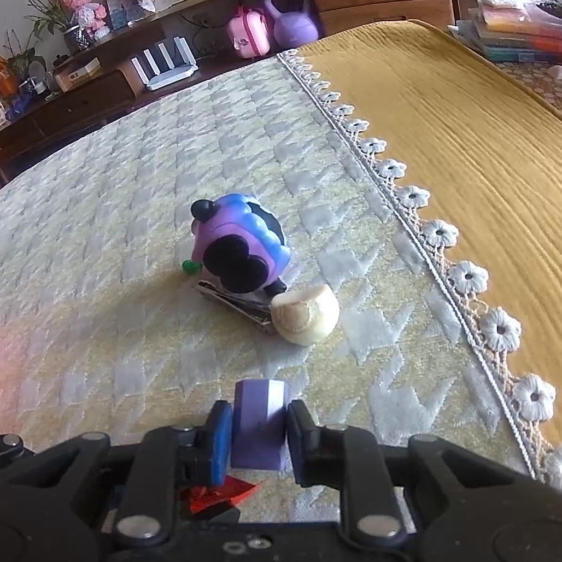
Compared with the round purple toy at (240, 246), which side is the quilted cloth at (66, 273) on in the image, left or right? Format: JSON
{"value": "left"}
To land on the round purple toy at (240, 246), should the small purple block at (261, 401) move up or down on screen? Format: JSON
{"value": "up"}
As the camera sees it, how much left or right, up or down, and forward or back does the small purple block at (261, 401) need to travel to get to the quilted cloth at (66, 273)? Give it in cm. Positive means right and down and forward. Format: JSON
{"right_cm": -15.7, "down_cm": -6.3, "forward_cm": 16.9}
